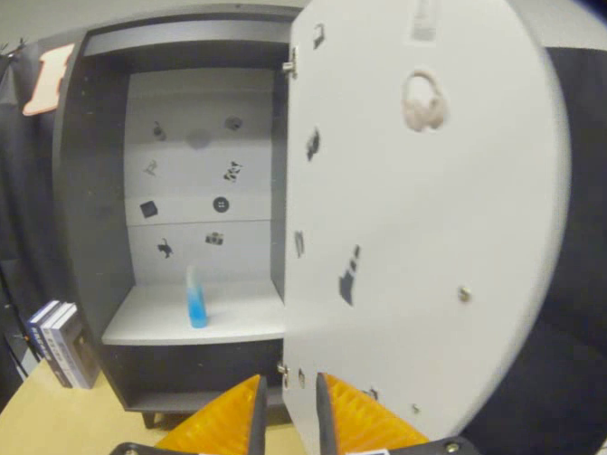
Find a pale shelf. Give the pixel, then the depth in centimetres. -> [157, 319], 47.1 cm
